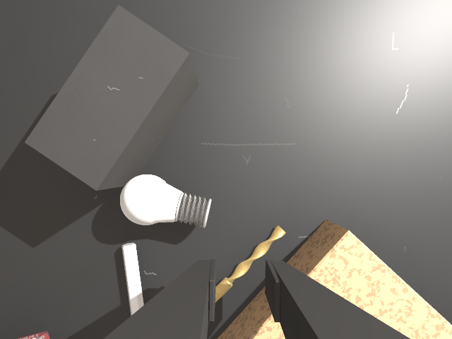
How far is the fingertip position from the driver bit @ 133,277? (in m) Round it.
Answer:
0.07
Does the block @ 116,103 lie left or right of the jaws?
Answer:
left
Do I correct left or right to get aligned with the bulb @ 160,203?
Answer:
left
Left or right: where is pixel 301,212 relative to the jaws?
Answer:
right
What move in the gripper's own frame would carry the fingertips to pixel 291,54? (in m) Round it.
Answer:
0.03 to the right, 0.12 up, 0.03 forward
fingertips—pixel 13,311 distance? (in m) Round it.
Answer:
0.14
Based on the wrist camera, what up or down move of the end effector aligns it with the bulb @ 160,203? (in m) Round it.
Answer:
0.04 up
